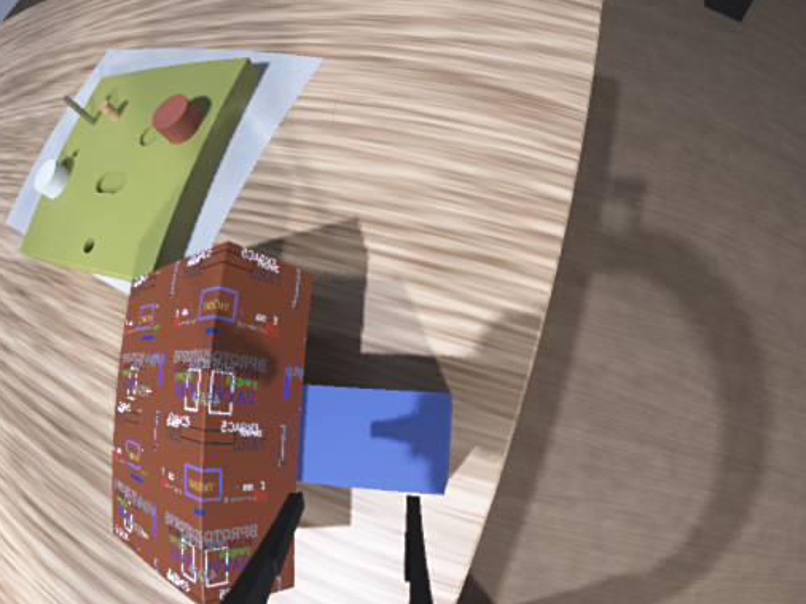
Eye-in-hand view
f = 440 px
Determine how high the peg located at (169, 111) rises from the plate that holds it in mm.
19 millimetres
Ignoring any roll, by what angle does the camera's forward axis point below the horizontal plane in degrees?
73°
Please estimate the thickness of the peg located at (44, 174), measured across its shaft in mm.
27 millimetres
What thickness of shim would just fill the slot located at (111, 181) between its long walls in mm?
18 millimetres
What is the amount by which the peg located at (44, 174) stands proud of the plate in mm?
16 millimetres
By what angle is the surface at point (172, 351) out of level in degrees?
26°
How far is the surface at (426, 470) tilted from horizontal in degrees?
0°
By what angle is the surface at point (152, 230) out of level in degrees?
0°
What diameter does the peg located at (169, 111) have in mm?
28 millimetres
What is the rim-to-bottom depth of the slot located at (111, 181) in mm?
4 millimetres
